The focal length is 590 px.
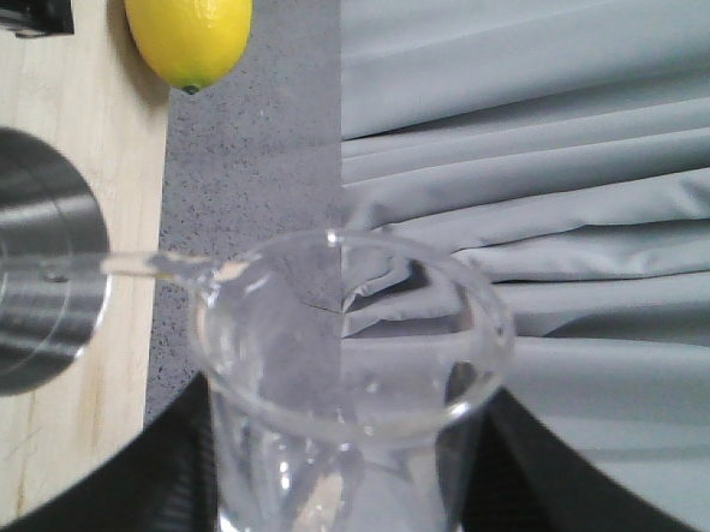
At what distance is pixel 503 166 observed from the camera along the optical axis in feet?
1.964

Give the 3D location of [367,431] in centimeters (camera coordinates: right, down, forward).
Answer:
(0.1, 2.1, 7.5)

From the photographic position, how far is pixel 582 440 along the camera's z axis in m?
0.584

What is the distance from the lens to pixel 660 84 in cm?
60.4

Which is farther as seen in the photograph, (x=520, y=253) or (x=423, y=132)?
(x=423, y=132)

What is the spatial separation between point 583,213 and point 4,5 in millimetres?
510

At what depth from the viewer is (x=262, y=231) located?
48.1 cm

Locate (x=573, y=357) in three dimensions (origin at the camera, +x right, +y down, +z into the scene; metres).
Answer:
(0.206, 0.086, 0.564)

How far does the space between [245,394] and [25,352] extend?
0.187 feet

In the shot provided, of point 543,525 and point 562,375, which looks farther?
point 562,375

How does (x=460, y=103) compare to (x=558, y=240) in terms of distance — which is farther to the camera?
(x=460, y=103)

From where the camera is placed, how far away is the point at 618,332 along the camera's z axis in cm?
57.0

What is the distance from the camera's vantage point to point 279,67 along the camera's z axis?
53.2 cm

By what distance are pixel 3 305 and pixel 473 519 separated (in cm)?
9.4

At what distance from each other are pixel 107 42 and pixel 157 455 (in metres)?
0.272

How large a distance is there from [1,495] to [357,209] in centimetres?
47.9

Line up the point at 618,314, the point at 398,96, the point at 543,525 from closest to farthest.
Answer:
the point at 543,525, the point at 618,314, the point at 398,96

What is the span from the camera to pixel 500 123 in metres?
0.647

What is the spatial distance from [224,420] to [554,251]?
1.695 ft

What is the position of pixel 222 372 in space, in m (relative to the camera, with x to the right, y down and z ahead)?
(-0.022, 0.017, 0.097)

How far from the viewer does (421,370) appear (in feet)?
0.428

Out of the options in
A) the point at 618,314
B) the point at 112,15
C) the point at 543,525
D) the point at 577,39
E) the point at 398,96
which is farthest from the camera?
the point at 398,96

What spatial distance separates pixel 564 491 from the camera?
73mm
